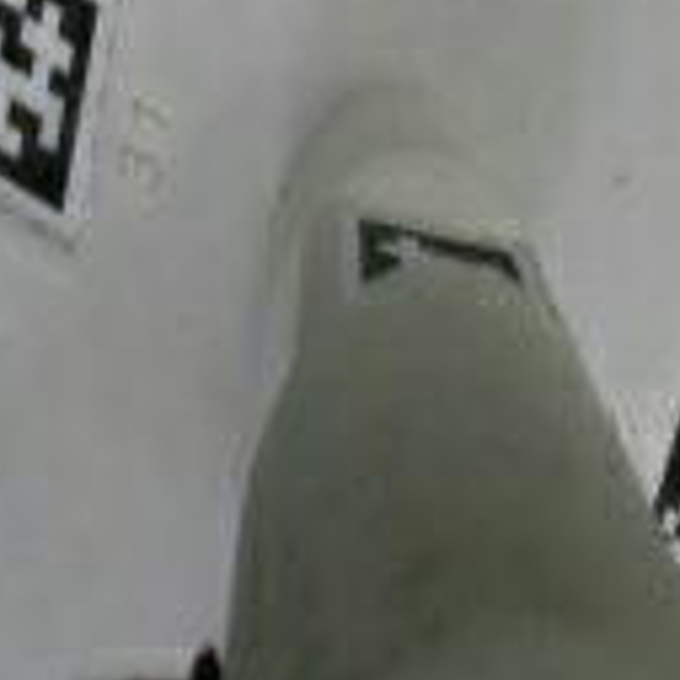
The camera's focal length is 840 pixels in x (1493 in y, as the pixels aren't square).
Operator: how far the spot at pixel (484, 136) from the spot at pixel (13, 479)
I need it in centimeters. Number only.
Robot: 8.4
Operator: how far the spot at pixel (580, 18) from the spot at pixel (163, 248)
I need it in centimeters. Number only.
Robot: 7.1
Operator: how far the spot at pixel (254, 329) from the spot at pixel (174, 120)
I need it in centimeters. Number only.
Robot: 2.3
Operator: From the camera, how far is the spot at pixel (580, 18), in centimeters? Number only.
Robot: 13.4
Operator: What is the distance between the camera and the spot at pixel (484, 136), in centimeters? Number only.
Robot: 13.7
